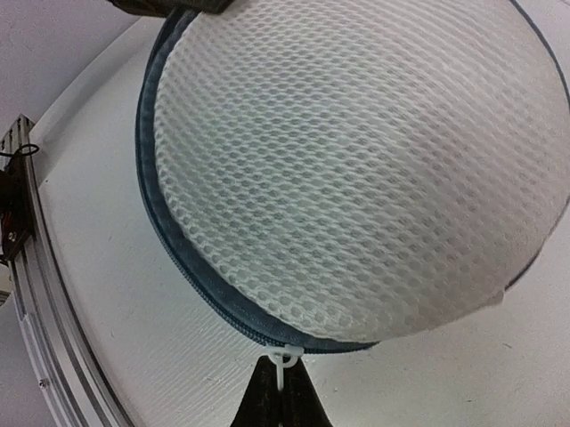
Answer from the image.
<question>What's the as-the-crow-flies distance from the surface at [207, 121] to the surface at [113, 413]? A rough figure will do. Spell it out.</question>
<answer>two hundred fifty millimetres</answer>
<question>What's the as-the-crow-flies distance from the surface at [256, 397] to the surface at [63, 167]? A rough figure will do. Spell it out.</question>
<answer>four hundred eleven millimetres</answer>
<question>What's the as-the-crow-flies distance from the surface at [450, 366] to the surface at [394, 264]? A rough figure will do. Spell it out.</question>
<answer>one hundred thirty-two millimetres</answer>
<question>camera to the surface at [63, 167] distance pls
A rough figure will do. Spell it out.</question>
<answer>three hundred forty-two millimetres</answer>
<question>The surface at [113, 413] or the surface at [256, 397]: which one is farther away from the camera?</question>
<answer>the surface at [113, 413]</answer>
